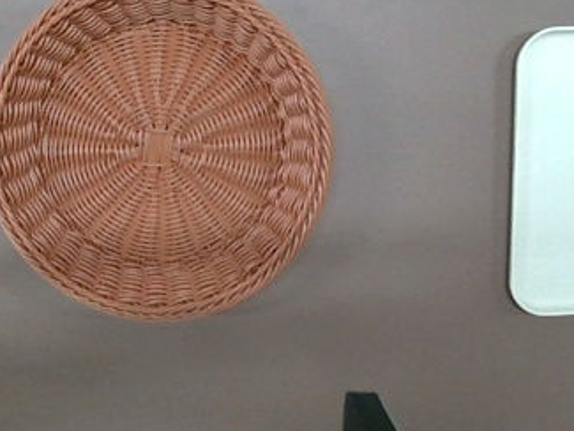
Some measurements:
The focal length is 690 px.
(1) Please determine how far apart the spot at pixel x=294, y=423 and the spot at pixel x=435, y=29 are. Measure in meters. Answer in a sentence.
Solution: Taking depth into account, the spot at pixel x=294, y=423 and the spot at pixel x=435, y=29 are 0.391 meters apart.
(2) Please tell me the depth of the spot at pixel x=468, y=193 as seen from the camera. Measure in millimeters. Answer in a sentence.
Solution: The camera sees the spot at pixel x=468, y=193 at a depth of 653 millimeters.
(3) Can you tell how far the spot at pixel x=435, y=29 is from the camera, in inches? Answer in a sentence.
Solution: Measured from the camera, the spot at pixel x=435, y=29 is 24.5 inches away.
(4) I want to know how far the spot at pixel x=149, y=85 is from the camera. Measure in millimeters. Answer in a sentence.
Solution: Seen from the camera, the spot at pixel x=149, y=85 lies at a depth of 594 millimeters.
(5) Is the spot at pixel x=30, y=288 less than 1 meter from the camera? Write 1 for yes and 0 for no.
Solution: 1
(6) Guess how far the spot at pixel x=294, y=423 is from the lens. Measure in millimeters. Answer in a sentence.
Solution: Looking through the camera, the spot at pixel x=294, y=423 is about 677 millimeters away.
